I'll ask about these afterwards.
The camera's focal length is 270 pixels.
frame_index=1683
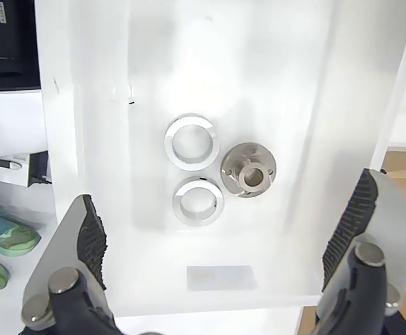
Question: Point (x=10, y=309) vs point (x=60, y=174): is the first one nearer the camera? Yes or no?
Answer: no

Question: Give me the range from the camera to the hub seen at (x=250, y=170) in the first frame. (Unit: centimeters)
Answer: 25.2

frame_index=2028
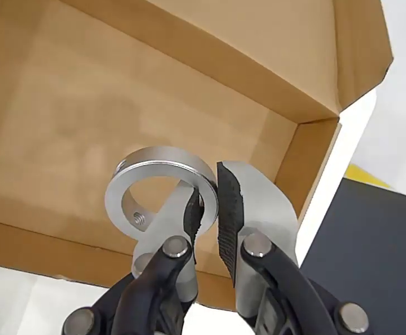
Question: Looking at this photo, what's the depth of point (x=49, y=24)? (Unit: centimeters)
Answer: 24.0

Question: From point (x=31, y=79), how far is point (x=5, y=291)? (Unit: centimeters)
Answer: 20.4

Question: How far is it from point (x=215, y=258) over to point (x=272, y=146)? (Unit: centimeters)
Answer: 14.7

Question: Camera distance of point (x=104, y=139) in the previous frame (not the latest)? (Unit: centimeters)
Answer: 24.8

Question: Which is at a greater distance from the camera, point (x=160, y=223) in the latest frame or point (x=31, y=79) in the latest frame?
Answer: point (x=31, y=79) in the latest frame

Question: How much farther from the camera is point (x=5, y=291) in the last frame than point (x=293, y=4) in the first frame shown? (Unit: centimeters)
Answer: 4.0

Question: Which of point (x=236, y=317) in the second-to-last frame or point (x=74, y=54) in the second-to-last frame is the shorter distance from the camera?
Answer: point (x=74, y=54) in the second-to-last frame

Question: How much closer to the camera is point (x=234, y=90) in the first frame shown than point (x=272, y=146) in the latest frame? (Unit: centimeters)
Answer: 5.9

